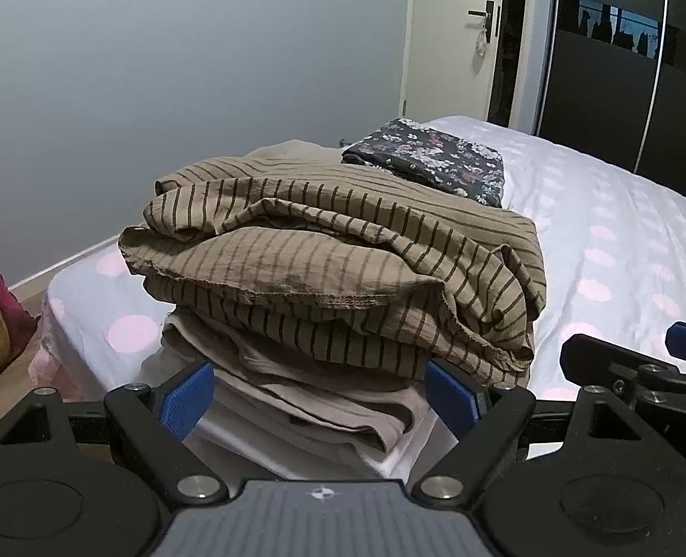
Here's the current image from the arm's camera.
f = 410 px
Compared with the spot at x=504, y=58, is the loosely folded striped garment @ x=346, y=264 farther from the camera? -> no
Quick one: depth of the spot at x=81, y=79 (cm)? -> 101 centimeters
How far is the spot at x=282, y=69 from where the picture was taken (cm)? -> 166 centimeters
What's the range from the camera to the spot at x=263, y=264 (cm)? -> 22 centimeters
